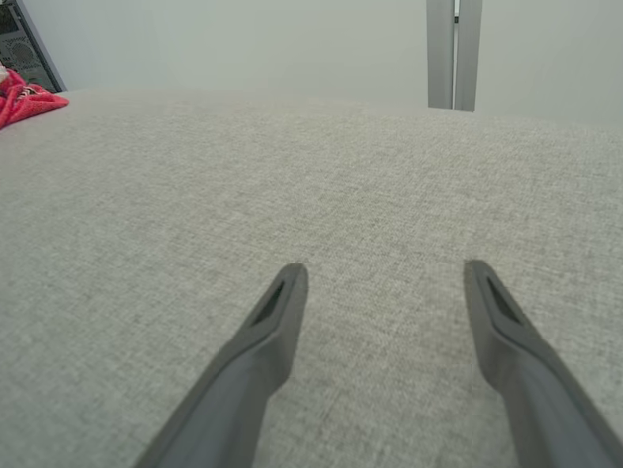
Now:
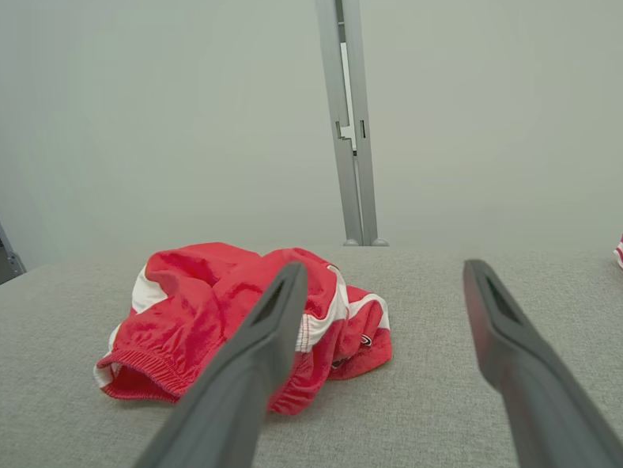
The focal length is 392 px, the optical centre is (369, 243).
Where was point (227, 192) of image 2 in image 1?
[272, 23]
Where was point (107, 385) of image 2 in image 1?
out of view
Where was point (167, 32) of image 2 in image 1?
out of view
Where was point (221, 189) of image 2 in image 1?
[265, 19]
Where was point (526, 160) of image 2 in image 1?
out of view
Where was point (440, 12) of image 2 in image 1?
out of view
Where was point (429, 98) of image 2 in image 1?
out of view
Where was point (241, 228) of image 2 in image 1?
[290, 79]
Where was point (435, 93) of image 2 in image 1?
out of view
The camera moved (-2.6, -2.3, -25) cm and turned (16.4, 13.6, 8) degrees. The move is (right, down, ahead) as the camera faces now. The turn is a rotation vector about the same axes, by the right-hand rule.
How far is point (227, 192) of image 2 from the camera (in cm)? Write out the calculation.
In image 1: (272, 23)
Lens distortion: small
Without the rotation = (272, 23) rotated by (-16.4, -13.6, -8) degrees = (159, 161)
Disparity in x = 159 - 227 = -68 px
Pixels from centre = 159 - 369 = -210 px
Depth = (focal length * move right - pixels from centre * move ahead) / disparity = (392 * (-2.6) - (-210) * (-25)) / (-68) = (-1019.2 - 5250) / (-68) = -6269.2 / (-68) = 92.2 cm
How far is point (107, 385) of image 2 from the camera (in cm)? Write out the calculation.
In image 1: out of view, so can't triangulate
Depth by eye: about 29.1 cm
